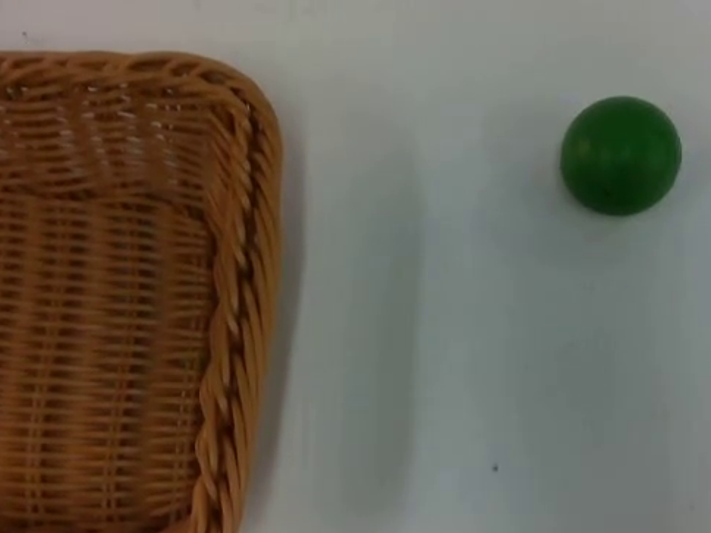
* **object width the small green ball:** 4.4 centimeters.
